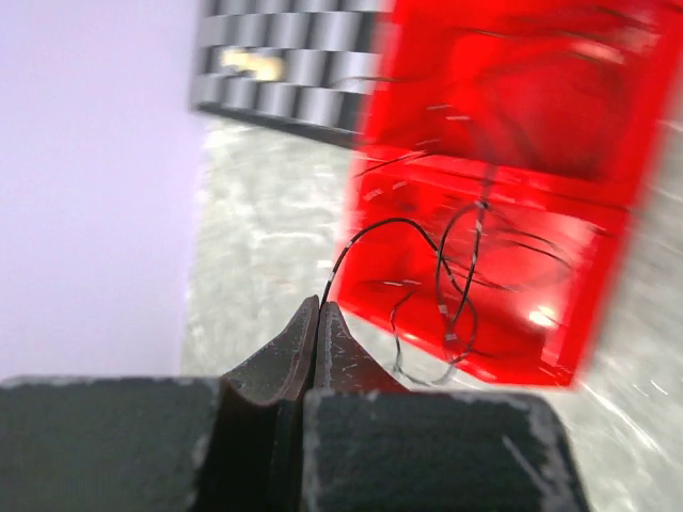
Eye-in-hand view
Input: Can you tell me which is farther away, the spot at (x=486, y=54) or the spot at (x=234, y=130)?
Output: The spot at (x=234, y=130)
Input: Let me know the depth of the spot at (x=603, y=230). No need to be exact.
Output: 245 mm
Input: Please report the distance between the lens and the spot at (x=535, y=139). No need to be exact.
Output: 304 mm
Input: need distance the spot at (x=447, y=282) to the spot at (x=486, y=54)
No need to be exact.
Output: 183 mm
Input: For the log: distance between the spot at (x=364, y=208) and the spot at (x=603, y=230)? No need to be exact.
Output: 160 mm
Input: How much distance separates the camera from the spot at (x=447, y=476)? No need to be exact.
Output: 30 mm
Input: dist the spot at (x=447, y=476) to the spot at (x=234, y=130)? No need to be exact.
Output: 572 mm
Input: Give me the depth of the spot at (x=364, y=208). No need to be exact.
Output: 325 mm
